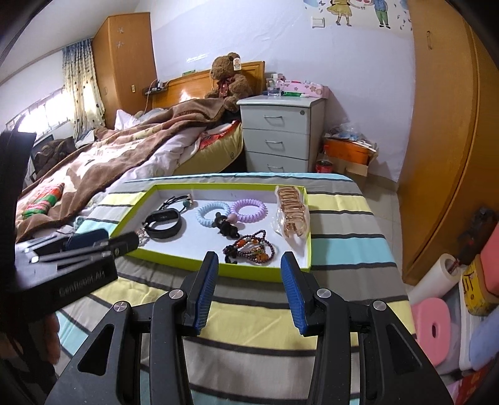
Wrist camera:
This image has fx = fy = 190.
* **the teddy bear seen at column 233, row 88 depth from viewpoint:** 98.4 cm.
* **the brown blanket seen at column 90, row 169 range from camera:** 66.2 cm.
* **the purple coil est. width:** 5.4 cm.
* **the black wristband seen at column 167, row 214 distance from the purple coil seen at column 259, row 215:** 14.6 cm.
